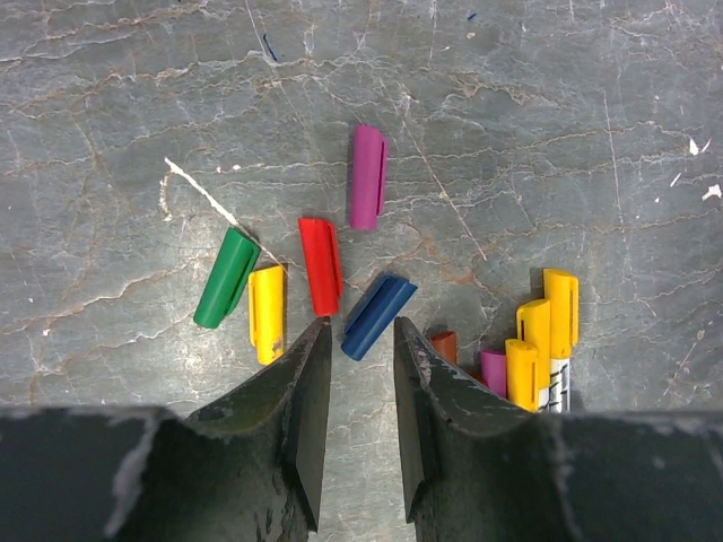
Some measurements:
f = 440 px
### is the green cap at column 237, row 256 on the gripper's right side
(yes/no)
no

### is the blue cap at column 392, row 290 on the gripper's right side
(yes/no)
yes

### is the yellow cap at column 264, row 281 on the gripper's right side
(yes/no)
no

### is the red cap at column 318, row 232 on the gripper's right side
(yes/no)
no

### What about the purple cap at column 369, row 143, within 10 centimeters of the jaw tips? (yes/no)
yes

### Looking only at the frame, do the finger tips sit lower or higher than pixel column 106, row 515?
higher

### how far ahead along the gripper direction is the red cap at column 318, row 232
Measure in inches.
about 1.8 inches

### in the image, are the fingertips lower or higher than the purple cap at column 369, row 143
lower

